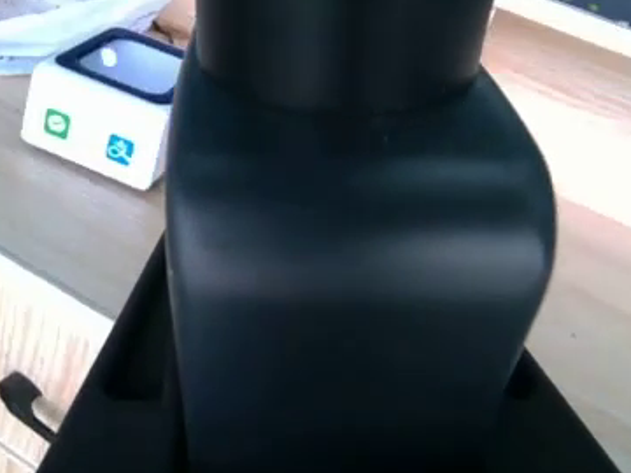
[request] Quick one: depth of the surface at 139,116 in cm? Number only.
[reply] 35.0
[request] am i right that the surface at 44,44 is further from camera than the surface at 630,463
(yes/no)
[reply] Yes
[request] Check which of the surface at 267,223 and the surface at 9,137 is farther from the camera.
[reply] surface at 9,137
[request] Does the surface at 135,258 lie farther from the camera than the surface at 460,372? (yes/no)
[reply] Yes
[request] Next, the distance between the surface at 460,372 and the surface at 44,44. [cm] Number only.
[reply] 49.0
